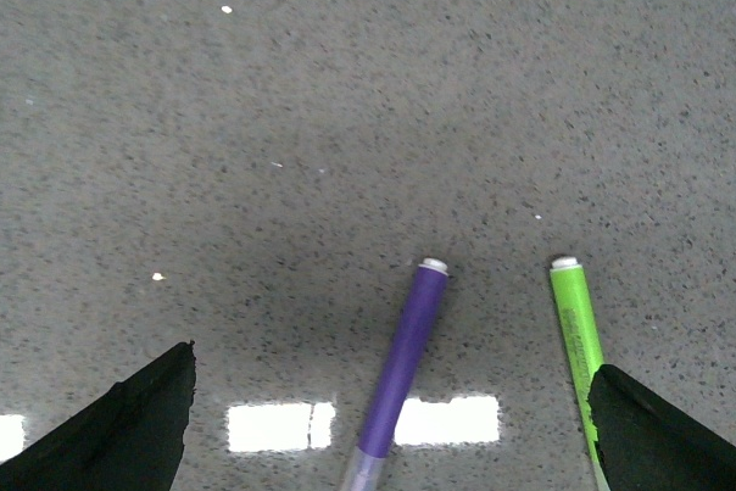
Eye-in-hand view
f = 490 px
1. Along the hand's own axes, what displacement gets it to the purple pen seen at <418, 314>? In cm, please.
Right 2.5 centimeters, then down 6.9 centimeters, then forward 11.2 centimeters
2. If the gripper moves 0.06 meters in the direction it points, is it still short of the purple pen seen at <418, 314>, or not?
Yes
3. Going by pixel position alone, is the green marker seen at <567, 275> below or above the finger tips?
Above
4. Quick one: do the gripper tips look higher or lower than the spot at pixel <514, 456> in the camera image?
Higher
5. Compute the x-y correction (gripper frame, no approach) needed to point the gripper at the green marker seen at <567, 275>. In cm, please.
Right 9.9 centimeters, then down 5.6 centimeters
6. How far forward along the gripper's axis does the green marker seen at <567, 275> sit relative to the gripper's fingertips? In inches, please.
4.9 inches
